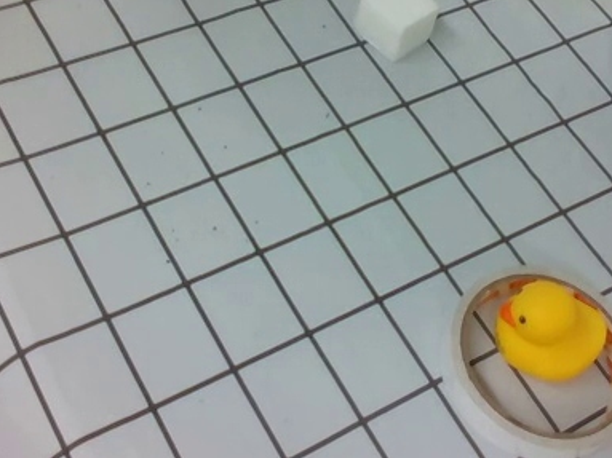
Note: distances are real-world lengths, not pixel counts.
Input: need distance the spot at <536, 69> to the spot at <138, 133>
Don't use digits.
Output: Two hundred twenty millimetres
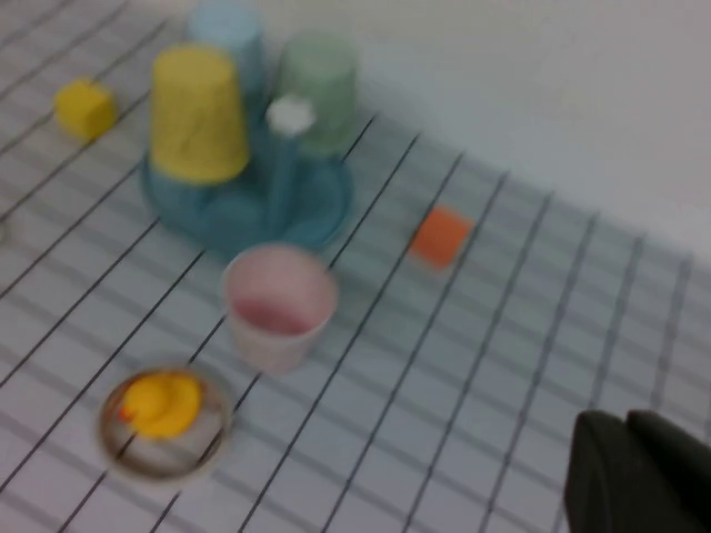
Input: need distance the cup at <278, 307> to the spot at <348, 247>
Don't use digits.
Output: Ninety-eight millimetres
